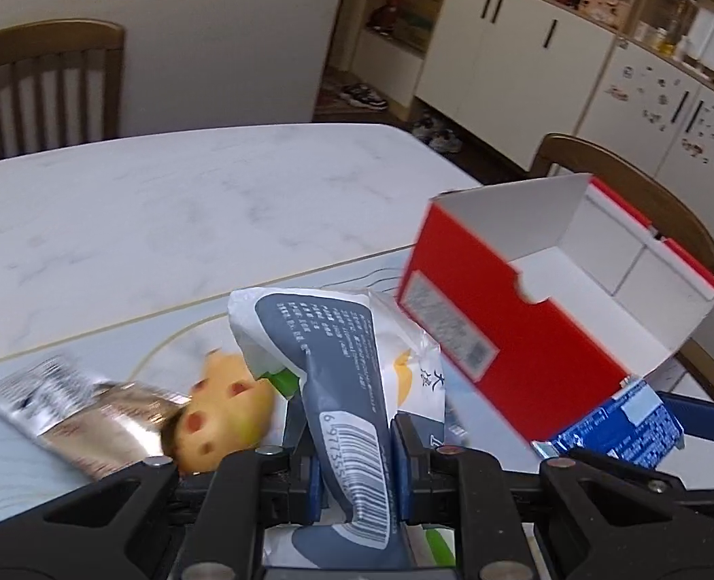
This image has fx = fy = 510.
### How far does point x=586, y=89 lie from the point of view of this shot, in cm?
about 190.5 centimetres

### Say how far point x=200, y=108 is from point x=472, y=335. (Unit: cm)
about 112.4 centimetres

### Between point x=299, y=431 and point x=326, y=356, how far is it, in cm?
about 2.1 centimetres

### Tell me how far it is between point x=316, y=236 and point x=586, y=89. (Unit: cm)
about 191.5 centimetres

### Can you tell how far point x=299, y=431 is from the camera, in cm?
about 12.1 centimetres

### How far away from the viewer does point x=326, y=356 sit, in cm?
about 13.0 centimetres

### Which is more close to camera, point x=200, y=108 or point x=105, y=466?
point x=105, y=466

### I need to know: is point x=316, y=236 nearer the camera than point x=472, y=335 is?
no

